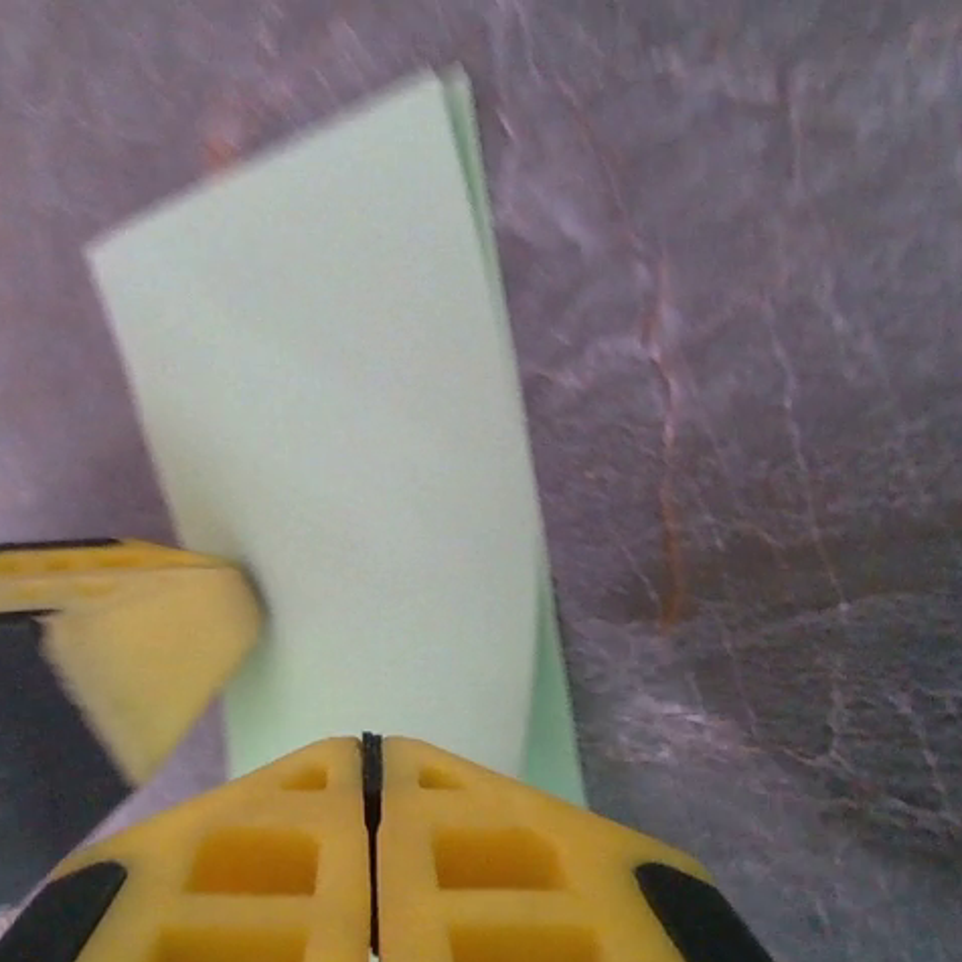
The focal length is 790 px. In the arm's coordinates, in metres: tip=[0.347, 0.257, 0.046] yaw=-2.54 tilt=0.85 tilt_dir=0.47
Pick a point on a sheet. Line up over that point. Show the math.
Sheet: pixel (351, 466)
Going straight down, the gripper lands at: (532, 684)
Offset right in the picture: about -0.038 m
Offset up in the picture: about 0.022 m
Picture right, in the arm's axes = (cos(yaw), sin(yaw)) = (cos(-2.54), sin(-2.54)) = (-0.824, -0.566)
Picture up, in the arm's axes = (-sin(yaw), cos(yaw)) = (0.566, -0.824)
Move = offset right * picture right + offset up * picture up = -0.038 * (-0.824, -0.566) + 0.022 * (0.566, -0.824) = (0.044, 0.003) m
Target = tip + move = (0.347, 0.257) + (0.044, 0.003) = (0.391, 0.260) m
Length of the move = sqrt(0.044^2 + 0.003^2) = 0.044 m
Lined up before the move (within 0.02 m)? 0.044 >= 0.02, so no
